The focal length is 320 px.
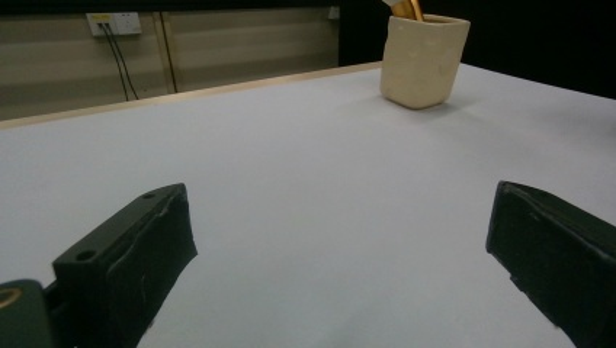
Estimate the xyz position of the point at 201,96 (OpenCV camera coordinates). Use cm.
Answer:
(-15.3, -11.2, 44.8)

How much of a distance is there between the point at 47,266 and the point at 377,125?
1.082 ft

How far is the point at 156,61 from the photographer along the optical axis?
1.356m

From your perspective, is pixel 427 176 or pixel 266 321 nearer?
pixel 266 321

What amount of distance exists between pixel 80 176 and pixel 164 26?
128.0cm

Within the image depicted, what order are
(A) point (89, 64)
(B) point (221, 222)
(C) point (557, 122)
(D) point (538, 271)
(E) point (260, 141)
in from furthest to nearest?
(A) point (89, 64) > (C) point (557, 122) > (E) point (260, 141) > (B) point (221, 222) > (D) point (538, 271)

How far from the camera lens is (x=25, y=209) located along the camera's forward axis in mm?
234

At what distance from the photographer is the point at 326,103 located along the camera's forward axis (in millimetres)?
439

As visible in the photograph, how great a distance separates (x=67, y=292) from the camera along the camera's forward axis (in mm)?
54

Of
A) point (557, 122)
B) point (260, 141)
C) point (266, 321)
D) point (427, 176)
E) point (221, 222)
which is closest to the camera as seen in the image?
point (266, 321)

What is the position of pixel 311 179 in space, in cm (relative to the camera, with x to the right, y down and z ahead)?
(0.3, 0.4, 27.9)

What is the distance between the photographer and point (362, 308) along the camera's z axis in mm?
175

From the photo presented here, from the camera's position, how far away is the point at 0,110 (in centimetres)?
113.7

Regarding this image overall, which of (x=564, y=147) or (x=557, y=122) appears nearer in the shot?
(x=564, y=147)

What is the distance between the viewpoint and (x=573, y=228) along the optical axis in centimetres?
7.1

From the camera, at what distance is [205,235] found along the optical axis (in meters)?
0.217

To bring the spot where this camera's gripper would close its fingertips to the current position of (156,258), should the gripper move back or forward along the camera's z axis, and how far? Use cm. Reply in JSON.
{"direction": "back", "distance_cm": 4.4}

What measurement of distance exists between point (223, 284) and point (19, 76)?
1.417 metres

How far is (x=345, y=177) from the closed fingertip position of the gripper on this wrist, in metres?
0.172

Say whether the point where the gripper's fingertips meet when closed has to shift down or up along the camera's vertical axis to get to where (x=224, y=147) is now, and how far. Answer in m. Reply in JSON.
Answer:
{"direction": "up", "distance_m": 0.036}

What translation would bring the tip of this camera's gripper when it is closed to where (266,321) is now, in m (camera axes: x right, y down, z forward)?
(-0.032, 0.070, 0.053)

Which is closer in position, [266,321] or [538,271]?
[538,271]

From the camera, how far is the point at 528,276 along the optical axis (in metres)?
0.083

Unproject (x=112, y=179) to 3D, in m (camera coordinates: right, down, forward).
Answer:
(-0.168, 0.004, 0.269)

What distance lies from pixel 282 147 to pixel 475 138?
222mm

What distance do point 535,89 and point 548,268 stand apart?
582 mm

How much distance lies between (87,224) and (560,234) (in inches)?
10.36
